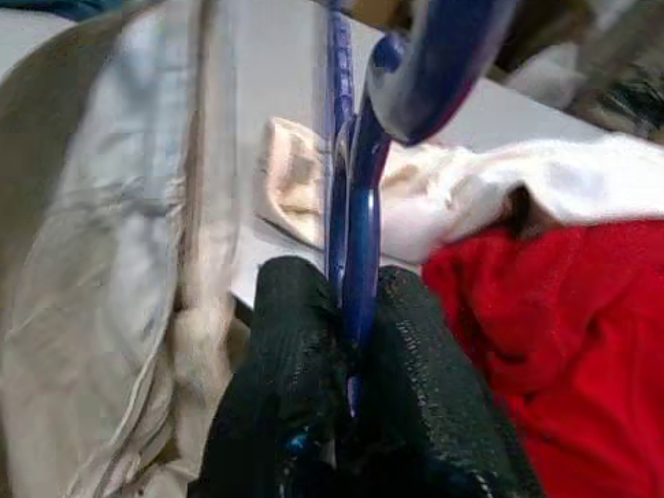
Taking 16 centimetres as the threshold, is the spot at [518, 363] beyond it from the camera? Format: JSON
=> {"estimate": true}
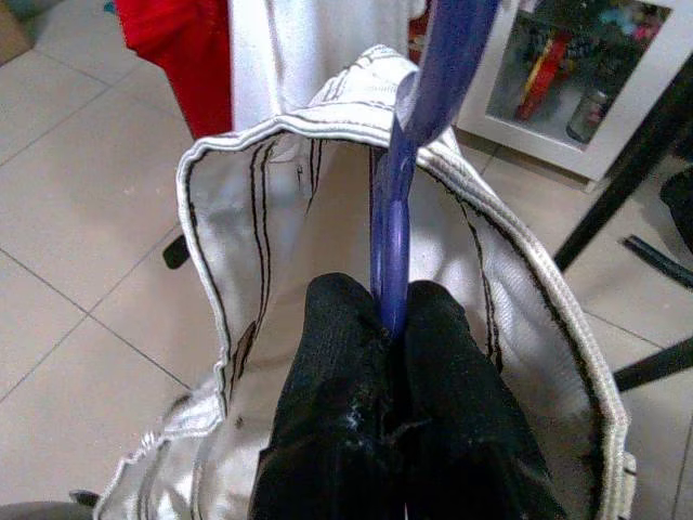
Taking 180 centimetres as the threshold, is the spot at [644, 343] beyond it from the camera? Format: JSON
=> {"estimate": false}
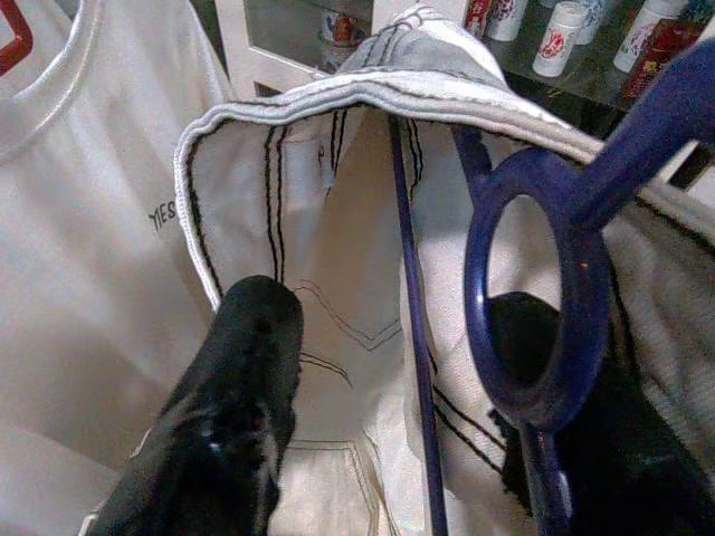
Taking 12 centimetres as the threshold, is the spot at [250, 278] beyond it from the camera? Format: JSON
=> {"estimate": false}
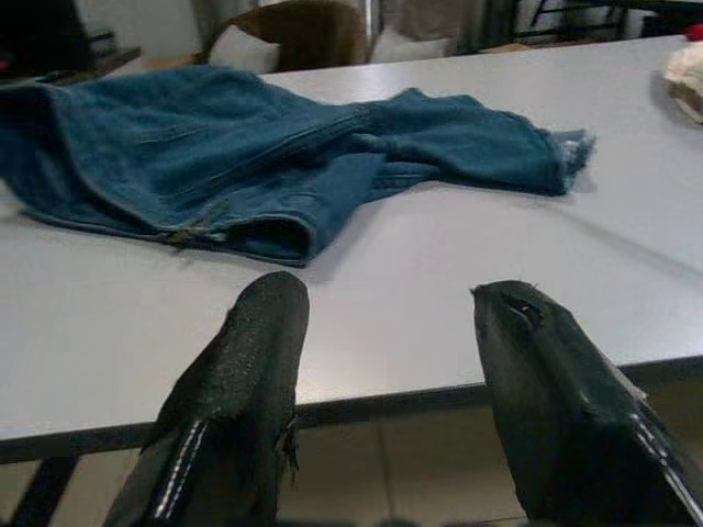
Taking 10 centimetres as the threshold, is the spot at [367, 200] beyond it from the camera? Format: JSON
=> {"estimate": true}
